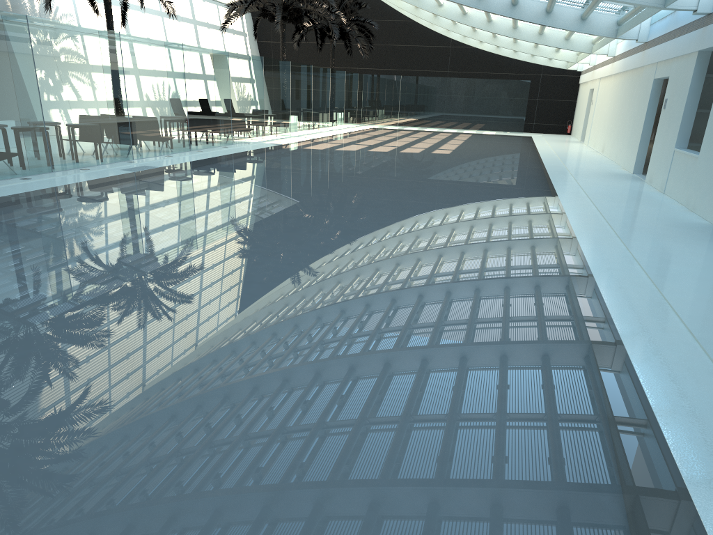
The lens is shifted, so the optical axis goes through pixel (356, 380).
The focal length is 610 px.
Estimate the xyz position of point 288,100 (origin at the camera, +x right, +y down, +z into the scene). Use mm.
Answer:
(-2641, -10884, 23620)

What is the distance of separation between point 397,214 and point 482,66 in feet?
96.8

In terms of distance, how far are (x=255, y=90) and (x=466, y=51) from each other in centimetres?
1853

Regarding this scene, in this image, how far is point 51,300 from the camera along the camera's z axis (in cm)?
509

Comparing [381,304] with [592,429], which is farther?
[381,304]

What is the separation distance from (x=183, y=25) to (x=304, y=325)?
29.4 meters

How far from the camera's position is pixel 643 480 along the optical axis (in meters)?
3.00

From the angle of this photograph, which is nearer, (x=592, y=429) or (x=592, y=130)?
(x=592, y=429)

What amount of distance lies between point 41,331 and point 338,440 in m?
2.63

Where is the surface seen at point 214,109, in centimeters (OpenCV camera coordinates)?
(-418, -800, 1790)

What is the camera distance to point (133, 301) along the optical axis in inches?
203

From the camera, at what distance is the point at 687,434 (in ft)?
11.2

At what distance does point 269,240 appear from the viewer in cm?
744

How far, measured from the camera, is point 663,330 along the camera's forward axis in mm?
4965

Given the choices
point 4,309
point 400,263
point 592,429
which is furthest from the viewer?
point 400,263

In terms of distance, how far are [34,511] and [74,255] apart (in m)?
4.59

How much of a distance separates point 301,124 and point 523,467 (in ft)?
82.5

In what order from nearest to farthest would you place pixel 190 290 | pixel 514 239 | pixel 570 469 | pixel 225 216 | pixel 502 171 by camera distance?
pixel 570 469 < pixel 190 290 < pixel 514 239 < pixel 225 216 < pixel 502 171

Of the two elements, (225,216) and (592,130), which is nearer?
(225,216)

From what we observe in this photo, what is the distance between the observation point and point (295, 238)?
25.0 ft

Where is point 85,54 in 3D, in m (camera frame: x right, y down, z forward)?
(-5.49, -6.59, 12.29)

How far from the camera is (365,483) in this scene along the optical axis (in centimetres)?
288

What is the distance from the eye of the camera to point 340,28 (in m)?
31.6
